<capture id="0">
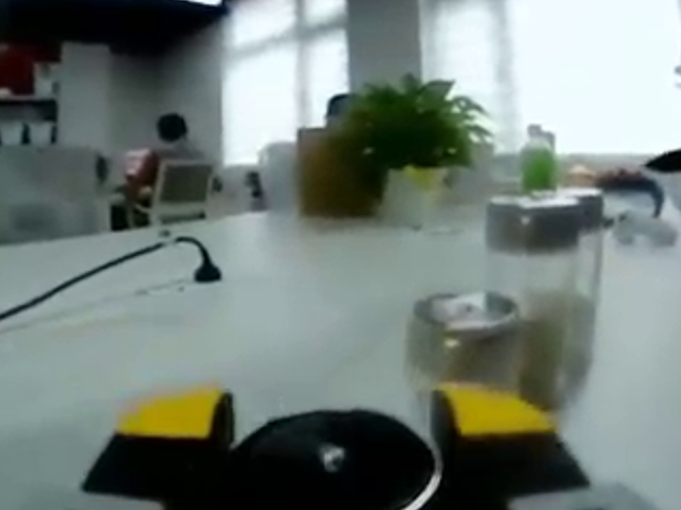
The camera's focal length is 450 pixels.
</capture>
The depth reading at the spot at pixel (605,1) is 1.88 m.
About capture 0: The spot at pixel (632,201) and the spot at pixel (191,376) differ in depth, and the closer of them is the spot at pixel (191,376).
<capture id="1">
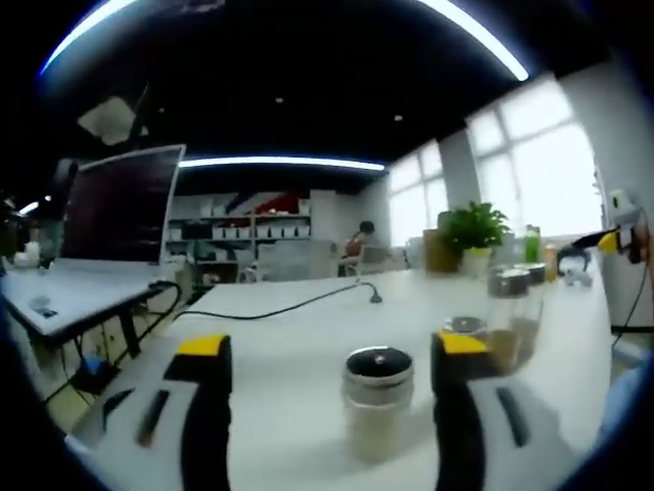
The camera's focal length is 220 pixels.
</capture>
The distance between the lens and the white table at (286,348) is 0.31 m.
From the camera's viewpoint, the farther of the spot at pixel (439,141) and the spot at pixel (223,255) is the spot at pixel (223,255).
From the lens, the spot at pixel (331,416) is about 0.15 m away.
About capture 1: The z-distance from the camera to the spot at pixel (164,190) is 0.27 m.
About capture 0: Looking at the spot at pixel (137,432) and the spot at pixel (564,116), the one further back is the spot at pixel (564,116).
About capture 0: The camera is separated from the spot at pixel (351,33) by 3.03 m.
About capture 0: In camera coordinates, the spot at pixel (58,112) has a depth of 4.02 m.
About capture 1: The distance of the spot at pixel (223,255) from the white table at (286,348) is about 4.90 m.
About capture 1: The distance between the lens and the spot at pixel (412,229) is 3.80 m.
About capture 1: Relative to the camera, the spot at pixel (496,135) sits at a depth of 1.87 m.
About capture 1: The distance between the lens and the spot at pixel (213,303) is 0.59 m.
